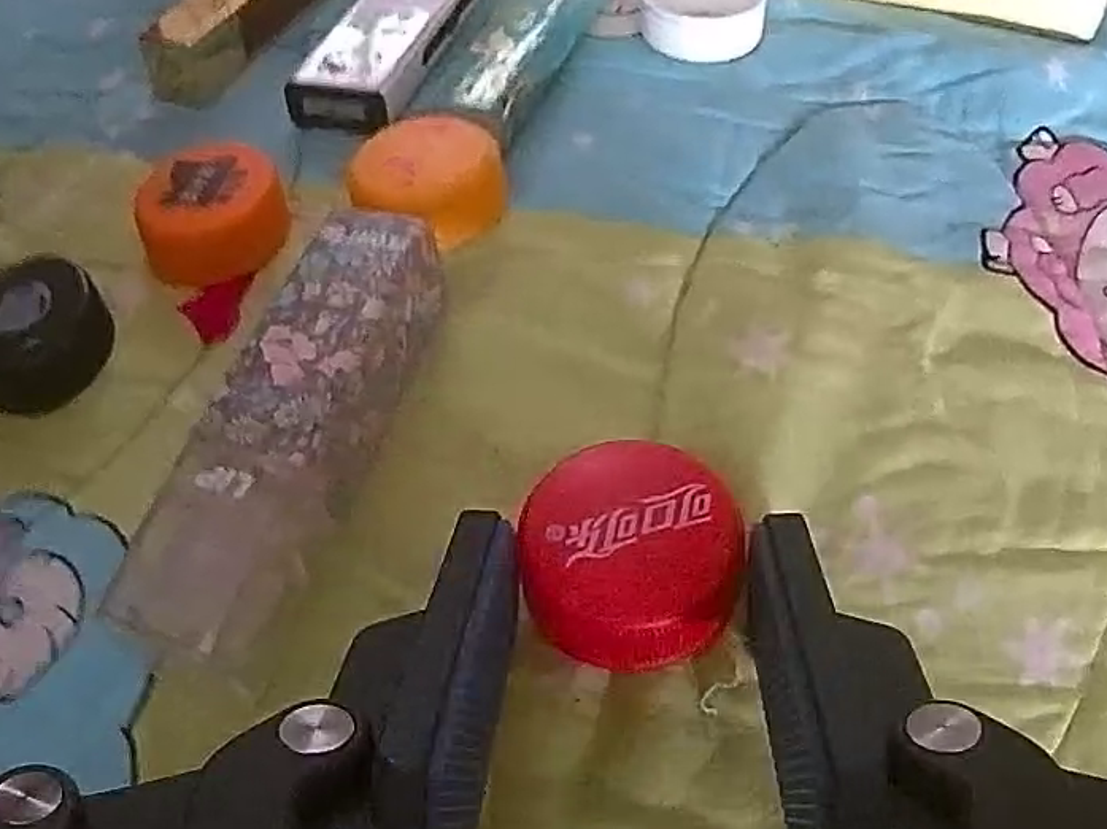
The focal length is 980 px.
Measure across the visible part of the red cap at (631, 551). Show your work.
Physical span ~ 3.1 cm
Endpoints: (631, 440), (631, 674)
Span in pixels = 674 - 440 = 234 px
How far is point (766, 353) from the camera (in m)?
0.16
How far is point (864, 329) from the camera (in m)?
0.17
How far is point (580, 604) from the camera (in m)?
0.12
